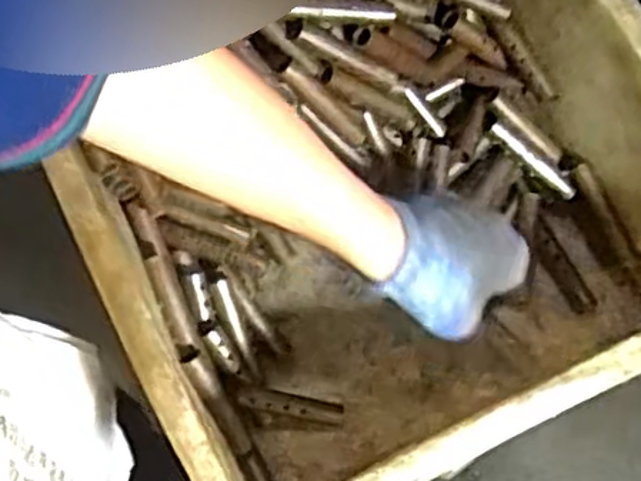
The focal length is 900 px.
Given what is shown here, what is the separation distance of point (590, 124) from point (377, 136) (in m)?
0.143

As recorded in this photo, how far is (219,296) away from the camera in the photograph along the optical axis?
1.978 ft

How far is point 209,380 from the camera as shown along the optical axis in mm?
563

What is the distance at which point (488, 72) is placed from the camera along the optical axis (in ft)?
2.149

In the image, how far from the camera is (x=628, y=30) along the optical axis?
20.95 inches

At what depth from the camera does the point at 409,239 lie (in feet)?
1.622

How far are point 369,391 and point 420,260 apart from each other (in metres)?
0.164

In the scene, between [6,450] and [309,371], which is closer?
[6,450]

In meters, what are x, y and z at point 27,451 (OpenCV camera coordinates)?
(-0.144, 0.104, 0.437)

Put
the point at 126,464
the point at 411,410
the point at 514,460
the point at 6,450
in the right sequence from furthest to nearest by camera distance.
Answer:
the point at 514,460 > the point at 126,464 > the point at 411,410 > the point at 6,450

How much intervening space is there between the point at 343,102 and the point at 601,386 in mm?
242

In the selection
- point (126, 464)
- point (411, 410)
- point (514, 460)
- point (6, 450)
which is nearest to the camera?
point (6, 450)

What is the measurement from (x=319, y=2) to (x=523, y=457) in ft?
2.735

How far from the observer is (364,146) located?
24.32 inches

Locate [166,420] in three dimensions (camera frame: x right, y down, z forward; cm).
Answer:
(-7.9, 9.3, 46.0)

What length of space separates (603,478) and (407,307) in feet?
3.076

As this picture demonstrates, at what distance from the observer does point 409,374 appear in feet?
2.052

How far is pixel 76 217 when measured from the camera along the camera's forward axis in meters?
0.498

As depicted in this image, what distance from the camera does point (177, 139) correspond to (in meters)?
0.419

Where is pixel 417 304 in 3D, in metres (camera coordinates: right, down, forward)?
(0.055, 0.036, 0.511)

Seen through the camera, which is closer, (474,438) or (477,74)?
(474,438)

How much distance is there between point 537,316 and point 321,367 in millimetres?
161

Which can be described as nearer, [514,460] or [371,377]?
[371,377]
